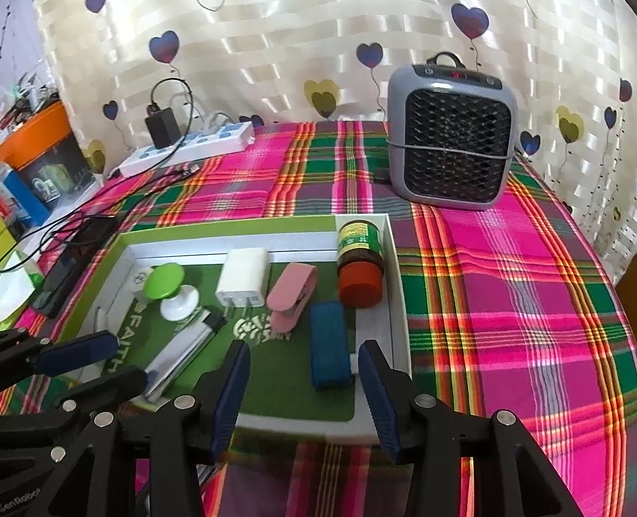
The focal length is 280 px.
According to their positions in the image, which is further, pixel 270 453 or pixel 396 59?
pixel 396 59

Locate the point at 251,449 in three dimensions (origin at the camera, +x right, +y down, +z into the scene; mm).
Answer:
(-35, 103, 124)

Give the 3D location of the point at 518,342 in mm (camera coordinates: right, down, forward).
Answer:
(135, 53, 148)

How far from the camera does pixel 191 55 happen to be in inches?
14.02

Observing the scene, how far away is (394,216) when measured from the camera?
0.248 metres

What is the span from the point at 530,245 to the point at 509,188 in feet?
0.337

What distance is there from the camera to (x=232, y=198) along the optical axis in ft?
0.962

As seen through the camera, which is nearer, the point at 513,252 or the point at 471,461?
the point at 471,461

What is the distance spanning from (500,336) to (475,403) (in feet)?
0.165

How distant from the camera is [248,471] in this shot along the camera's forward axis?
115 millimetres

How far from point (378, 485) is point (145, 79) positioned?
649 mm

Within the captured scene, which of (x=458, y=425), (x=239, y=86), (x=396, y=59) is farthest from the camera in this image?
(x=239, y=86)

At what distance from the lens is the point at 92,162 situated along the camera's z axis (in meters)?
0.401

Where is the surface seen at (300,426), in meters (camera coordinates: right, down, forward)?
(-0.009, 0.090, 0.132)

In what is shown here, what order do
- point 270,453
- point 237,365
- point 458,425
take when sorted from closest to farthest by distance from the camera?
point 458,425 < point 237,365 < point 270,453

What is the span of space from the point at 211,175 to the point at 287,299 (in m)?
0.252

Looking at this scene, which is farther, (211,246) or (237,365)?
(211,246)

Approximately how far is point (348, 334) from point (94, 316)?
0.679 ft

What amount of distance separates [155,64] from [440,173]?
0.511 m

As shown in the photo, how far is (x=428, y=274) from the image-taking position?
19.9cm

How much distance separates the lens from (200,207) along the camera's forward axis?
11.41 inches

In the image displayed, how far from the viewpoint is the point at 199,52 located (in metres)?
0.352

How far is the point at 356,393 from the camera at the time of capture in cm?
14.3
